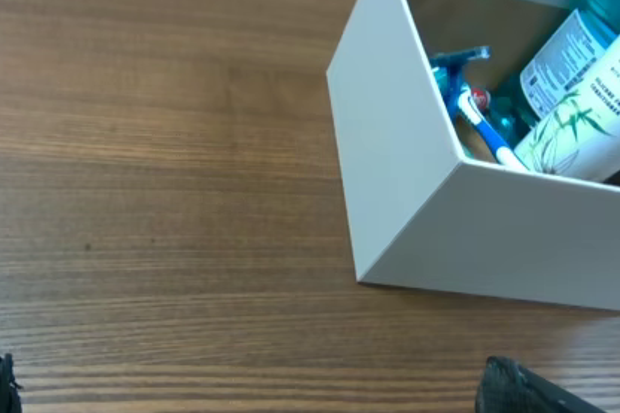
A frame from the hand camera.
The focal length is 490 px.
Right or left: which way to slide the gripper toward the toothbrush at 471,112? Right.
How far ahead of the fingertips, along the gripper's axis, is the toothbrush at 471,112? ~213 millimeters.
